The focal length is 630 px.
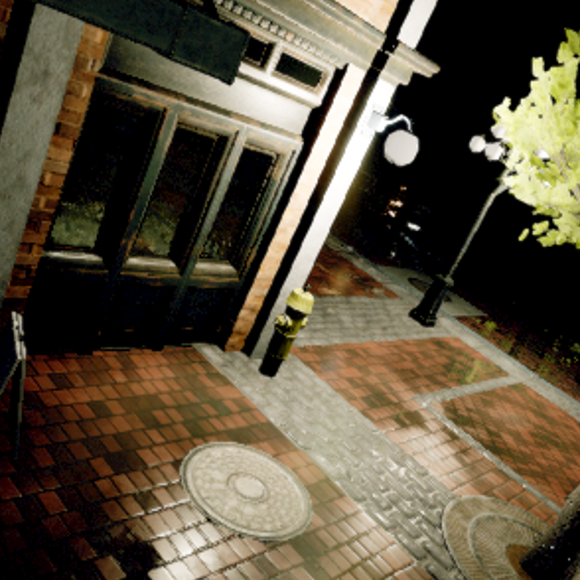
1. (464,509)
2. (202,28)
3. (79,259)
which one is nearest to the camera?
(202,28)

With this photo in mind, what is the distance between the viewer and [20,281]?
4629 millimetres

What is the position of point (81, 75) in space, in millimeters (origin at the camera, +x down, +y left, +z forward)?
(-1331, 1294, 4163)

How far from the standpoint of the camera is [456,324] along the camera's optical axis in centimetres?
1140

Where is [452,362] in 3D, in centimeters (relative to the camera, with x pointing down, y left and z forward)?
(113, -251, 946)

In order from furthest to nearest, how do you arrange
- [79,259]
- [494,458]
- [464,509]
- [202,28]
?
[494,458] > [464,509] > [79,259] > [202,28]

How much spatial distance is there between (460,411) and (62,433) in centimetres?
503

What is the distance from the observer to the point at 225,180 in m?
5.57

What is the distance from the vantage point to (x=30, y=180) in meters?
4.12

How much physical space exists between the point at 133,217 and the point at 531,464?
532cm

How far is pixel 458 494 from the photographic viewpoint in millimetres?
5938

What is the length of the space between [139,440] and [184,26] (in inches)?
147

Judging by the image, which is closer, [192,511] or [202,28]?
[202,28]

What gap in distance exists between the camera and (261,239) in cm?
627

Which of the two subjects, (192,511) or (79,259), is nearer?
(192,511)

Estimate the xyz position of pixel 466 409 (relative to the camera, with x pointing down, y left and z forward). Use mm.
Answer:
(1570, -2303, 7964)

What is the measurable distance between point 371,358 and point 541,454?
8.04 feet

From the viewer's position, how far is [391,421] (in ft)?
22.2

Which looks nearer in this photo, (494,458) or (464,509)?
(464,509)

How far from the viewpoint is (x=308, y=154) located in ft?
19.4

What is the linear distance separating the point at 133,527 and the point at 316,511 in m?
1.49

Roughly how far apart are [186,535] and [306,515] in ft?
3.23

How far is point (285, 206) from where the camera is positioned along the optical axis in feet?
20.0
